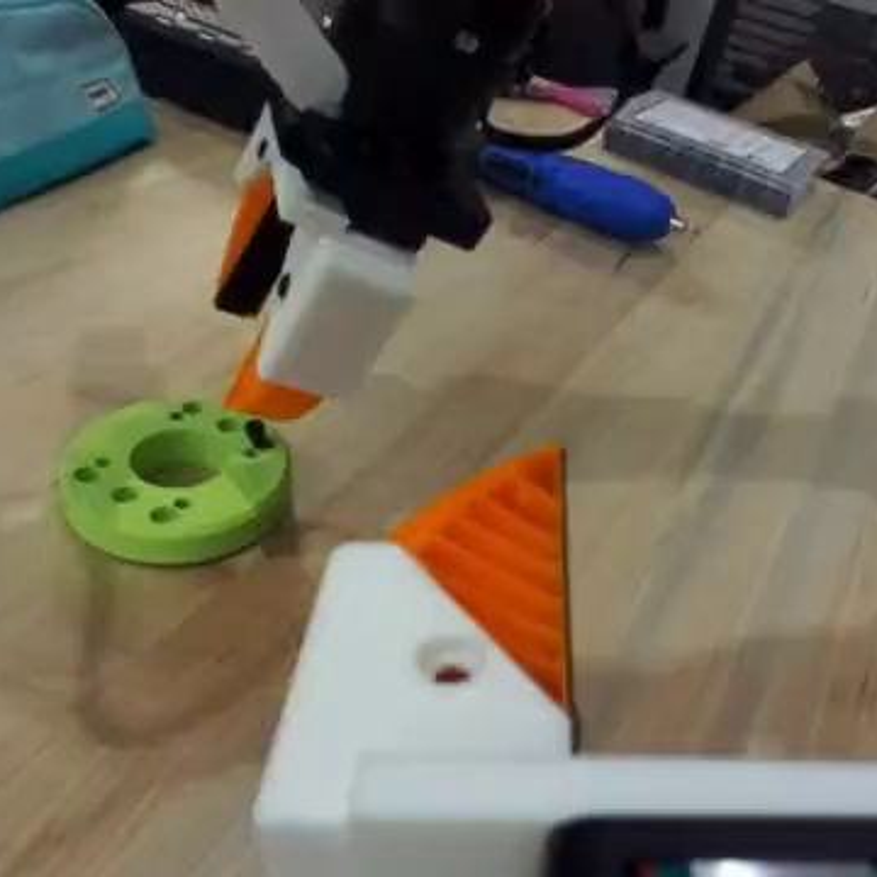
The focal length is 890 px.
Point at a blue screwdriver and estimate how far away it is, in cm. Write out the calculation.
Pixel: (568, 186)
Opposite edges: (572, 220), (592, 165)
Span in the image = sqrt((592 - 572)**2 + (220 - 165)**2) = 59 px
Actual span ~ 4.3 cm
Depth = focal length * actual span / span in the image = 890 * 4.3 / 59 = 64.9 cm
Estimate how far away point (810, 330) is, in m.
0.630
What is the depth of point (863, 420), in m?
0.548
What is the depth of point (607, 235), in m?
0.683
